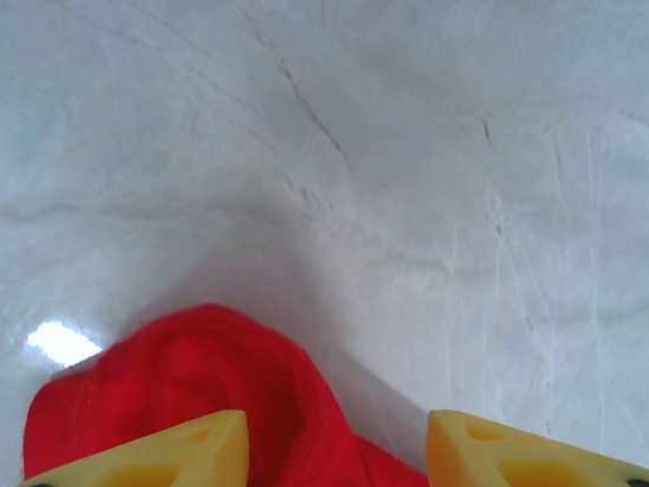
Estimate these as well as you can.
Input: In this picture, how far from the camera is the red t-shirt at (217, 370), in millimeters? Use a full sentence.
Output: The estimated depth of the red t-shirt at (217, 370) from the camera is 110 millimeters.
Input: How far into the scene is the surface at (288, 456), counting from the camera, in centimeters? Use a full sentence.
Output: In this image, the depth of the surface at (288, 456) is roughly 10.4 centimeters.
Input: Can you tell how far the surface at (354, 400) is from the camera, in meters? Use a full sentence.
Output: Relative to the camera, the surface at (354, 400) sits at a depth of 0.137 meters.
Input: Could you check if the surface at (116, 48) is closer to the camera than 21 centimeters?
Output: Yes
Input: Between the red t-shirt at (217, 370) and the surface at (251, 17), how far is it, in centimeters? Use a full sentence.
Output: Measured point to point, the surface at (251, 17) and the red t-shirt at (217, 370) are 8.4 centimeters apart.
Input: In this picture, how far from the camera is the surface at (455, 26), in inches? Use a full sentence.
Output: The surface at (455, 26) lies at roughly 4.7 inches from the camera.
